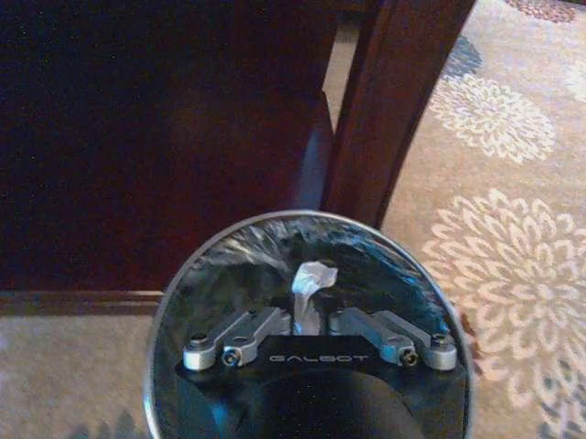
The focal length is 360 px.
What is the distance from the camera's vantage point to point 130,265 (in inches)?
18.45

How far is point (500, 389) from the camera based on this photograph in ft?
1.705

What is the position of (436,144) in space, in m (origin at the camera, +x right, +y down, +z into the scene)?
(0.345, -0.185, 0.841)

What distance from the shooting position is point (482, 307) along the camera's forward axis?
597 mm

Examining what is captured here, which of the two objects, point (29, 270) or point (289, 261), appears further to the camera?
point (29, 270)

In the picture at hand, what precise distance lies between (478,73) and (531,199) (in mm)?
504

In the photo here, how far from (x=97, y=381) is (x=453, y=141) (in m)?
0.858

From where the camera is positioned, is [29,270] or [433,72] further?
[29,270]

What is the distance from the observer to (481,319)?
0.584m

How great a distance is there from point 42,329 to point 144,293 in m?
0.169

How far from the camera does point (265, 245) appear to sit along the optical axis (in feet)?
0.981

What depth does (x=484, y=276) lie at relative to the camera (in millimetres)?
636

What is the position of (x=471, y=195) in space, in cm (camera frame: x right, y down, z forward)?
(38.4, -5.7, 75.5)

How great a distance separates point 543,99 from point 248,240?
3.770ft

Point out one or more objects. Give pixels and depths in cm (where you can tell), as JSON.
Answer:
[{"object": "trash bin", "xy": [159, 320], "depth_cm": 24.1}, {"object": "white paper scrap", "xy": [311, 288]}]

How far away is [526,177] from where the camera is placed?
0.816m

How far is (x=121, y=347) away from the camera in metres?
0.486

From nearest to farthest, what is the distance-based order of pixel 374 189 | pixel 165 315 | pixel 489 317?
pixel 165 315
pixel 374 189
pixel 489 317
